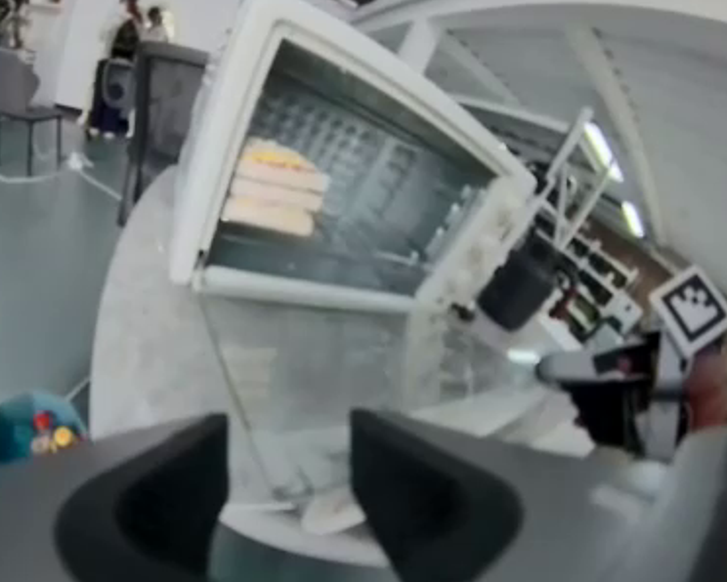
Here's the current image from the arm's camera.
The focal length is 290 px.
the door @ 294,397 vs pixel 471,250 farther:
pixel 471,250
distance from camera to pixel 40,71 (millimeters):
1419
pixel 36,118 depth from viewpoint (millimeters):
866
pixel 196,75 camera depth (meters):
0.51
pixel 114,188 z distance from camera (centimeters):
148
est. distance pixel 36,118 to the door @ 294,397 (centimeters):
220
